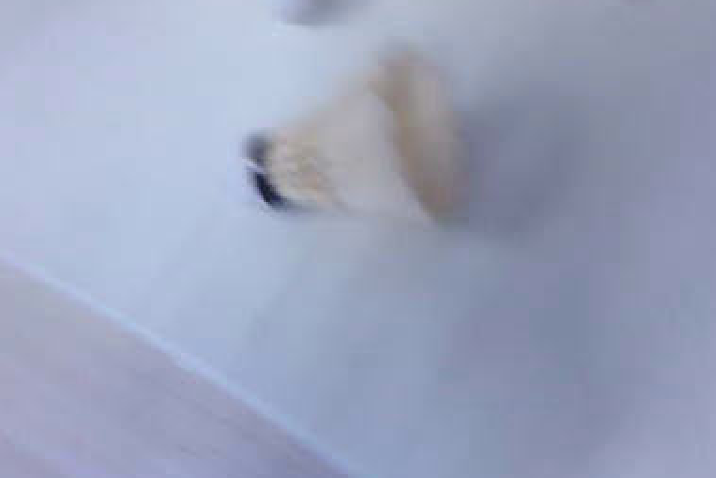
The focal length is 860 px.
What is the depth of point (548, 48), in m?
0.338
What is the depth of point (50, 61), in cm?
38.5
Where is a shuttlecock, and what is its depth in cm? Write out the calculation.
Position in the image: (380, 148)
Edges: (252, 137), (458, 137)
Span in pixels = 458 - 252 = 206 px
Physical span: about 8.3 cm
Distance = focal length * physical span / span in pixels = 860 * 8.3 / 206 = 34.7 cm
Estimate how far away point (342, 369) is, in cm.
28.9
